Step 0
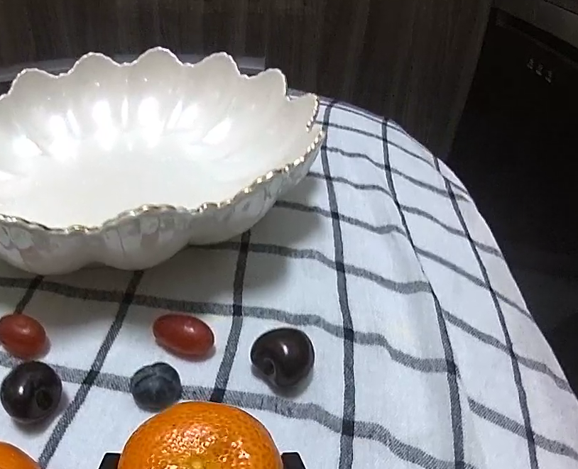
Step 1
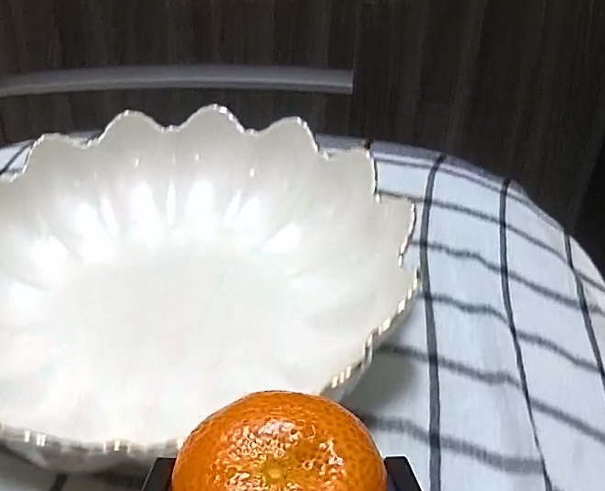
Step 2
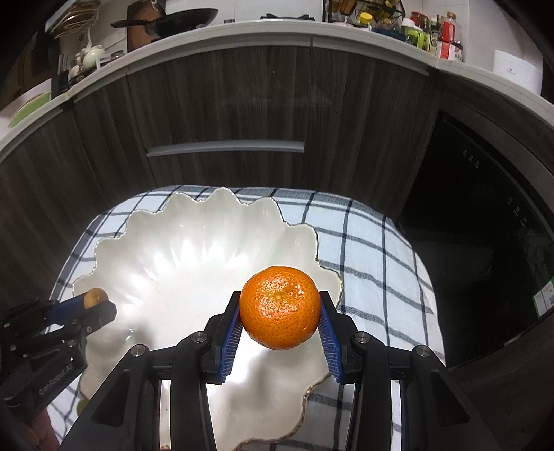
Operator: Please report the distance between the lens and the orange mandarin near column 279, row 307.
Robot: 9.2 centimetres
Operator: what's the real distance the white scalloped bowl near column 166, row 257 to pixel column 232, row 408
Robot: 19.6 centimetres
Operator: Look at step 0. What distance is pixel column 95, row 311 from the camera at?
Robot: 21.0 centimetres
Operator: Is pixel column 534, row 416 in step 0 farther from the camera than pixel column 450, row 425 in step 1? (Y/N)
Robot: N
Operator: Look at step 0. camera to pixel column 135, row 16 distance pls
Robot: 72.1 centimetres
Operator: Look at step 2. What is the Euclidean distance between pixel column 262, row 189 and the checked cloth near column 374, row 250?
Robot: 20.3 centimetres
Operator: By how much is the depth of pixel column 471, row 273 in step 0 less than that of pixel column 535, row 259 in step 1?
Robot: 9.7 centimetres
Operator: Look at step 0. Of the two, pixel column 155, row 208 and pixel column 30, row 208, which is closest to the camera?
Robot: pixel column 155, row 208
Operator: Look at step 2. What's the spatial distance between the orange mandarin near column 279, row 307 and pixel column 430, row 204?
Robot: 66.0 centimetres
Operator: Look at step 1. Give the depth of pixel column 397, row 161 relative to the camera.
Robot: 47.6 centimetres
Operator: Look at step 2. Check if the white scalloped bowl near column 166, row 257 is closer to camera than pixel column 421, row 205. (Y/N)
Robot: Y
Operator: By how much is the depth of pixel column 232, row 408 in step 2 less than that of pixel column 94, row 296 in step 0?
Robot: 7.8 centimetres
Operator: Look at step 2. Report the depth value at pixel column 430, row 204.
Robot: 53.7 centimetres
